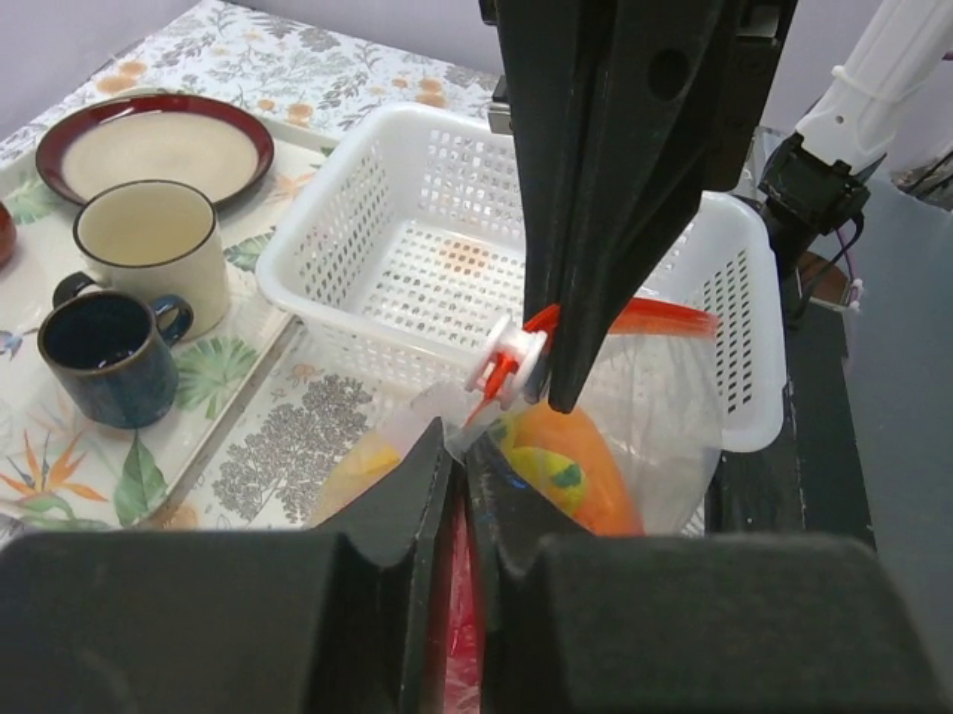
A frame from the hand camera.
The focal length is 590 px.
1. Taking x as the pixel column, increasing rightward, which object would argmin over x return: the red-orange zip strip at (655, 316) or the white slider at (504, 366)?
the white slider
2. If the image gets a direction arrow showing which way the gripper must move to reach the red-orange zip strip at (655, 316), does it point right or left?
right
